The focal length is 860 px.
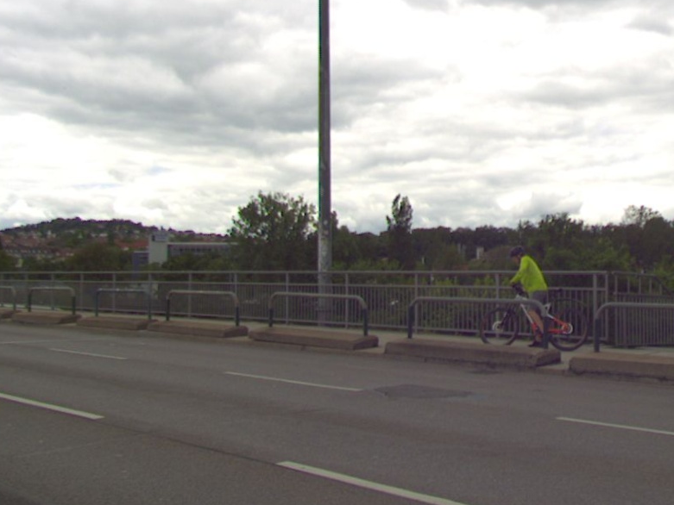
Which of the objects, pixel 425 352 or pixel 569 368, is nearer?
pixel 569 368

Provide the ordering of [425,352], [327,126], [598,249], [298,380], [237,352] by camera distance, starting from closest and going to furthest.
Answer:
[298,380]
[425,352]
[237,352]
[327,126]
[598,249]

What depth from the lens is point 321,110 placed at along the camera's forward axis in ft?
71.0

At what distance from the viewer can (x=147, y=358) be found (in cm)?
1548

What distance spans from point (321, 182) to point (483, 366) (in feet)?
31.3

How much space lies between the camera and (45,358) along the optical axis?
50.5 feet

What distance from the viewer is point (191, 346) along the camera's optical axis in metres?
18.4

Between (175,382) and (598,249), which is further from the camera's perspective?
(598,249)

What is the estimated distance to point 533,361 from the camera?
12.3 meters

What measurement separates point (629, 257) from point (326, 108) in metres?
16.6

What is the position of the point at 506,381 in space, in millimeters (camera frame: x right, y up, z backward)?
(2337, -1728, -11658)

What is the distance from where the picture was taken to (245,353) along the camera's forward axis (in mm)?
16241

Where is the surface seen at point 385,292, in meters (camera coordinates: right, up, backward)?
(1.20, -0.93, -20.68)

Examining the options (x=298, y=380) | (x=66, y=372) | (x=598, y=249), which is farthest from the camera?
(x=598, y=249)

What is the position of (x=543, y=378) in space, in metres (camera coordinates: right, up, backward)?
(2.88, -1.71, -11.71)

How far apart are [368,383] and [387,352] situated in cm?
375

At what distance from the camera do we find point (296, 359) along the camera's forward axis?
50.0 feet

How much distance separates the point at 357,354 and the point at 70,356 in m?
4.94

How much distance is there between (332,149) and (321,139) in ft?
1.41

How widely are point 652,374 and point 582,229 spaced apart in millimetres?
19033

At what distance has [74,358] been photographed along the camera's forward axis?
15376 mm

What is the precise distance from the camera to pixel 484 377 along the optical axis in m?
12.1

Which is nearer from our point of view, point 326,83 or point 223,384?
point 223,384
